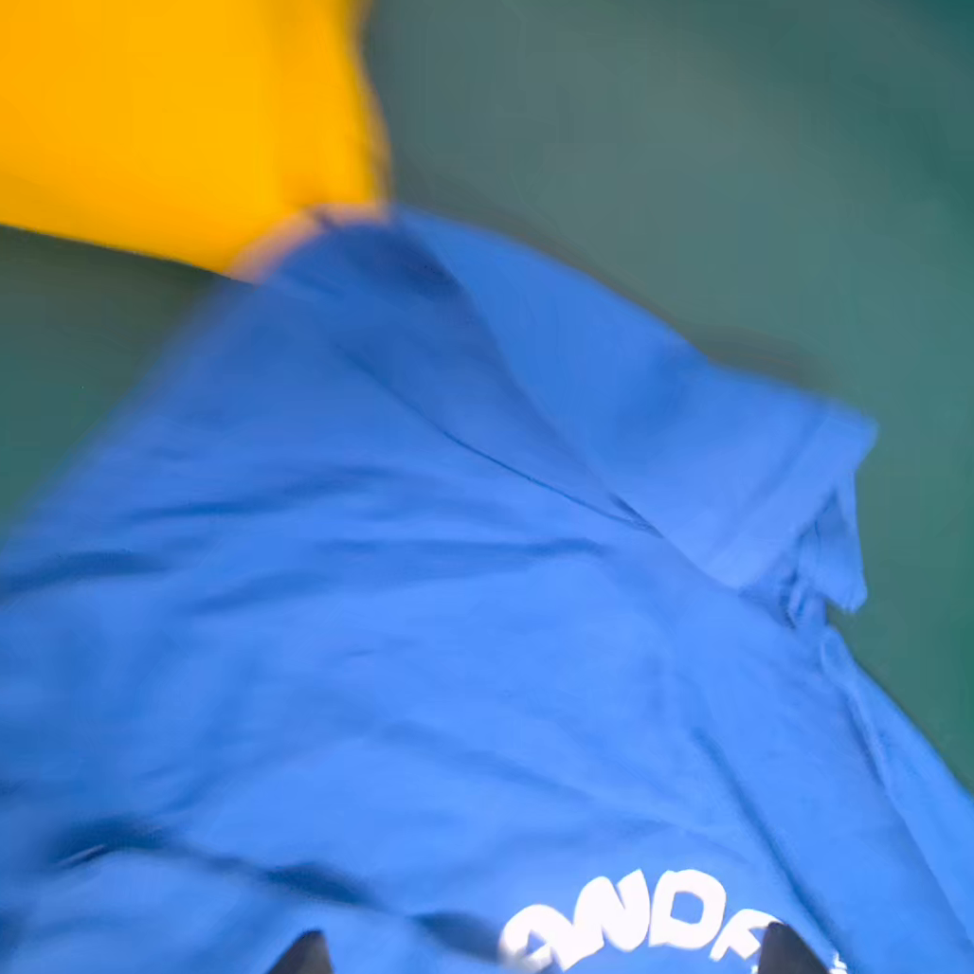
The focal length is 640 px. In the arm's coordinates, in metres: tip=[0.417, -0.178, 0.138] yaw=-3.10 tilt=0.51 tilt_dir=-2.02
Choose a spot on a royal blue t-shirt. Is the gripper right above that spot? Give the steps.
Royal blue t-shirt: pixel (395, 661)
Where the gripper would land: (444, 692)
Error right in the picture ≈ -0.017 m
Error up in the picture ≈ 0.011 m
Picture right, in the arm's axes = (cos(yaw), sin(yaw)) = (cos(-3.10), sin(-3.10)) = (-0.999, -0.042)
Picture up, in the arm's axes = (-sin(yaw), cos(yaw)) = (0.042, -0.999)
Move = error right × picture right + error up × picture up = -0.017 × (-0.999, -0.042) + 0.011 × (0.042, -0.999) = (0.017, -0.010) m
Target = tip + move = (0.417, -0.178) + (0.017, -0.010) = (0.434, -0.188) m
Distance to move = √(0.017² + (-0.010)²) = 0.01972 m
Lined up (within 0.02 m)? 0.01972 < 0.02, so yes
